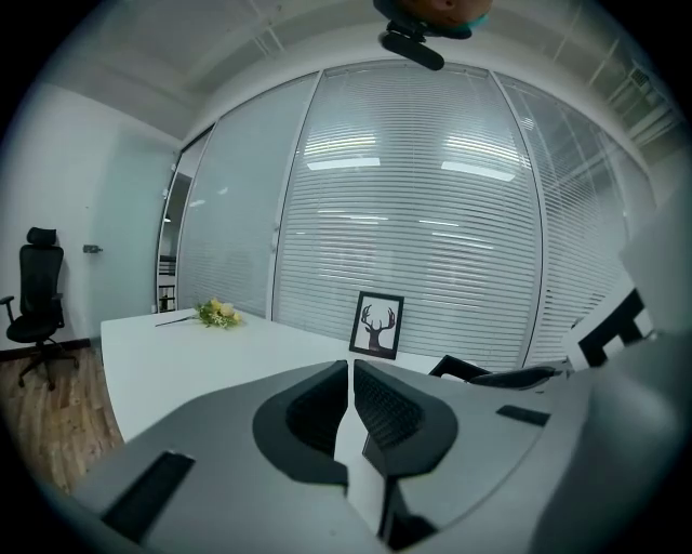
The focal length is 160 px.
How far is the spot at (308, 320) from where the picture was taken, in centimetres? About 68.4 cm.
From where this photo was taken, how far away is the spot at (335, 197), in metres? The camera is 0.642 m from the spot at (335, 197).
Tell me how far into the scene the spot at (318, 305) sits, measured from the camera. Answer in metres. Estimated at 0.671 m.
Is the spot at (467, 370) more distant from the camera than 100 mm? yes
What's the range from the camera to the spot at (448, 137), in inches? The camera is 19.8 in from the spot at (448, 137).
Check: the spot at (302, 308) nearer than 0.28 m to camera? no
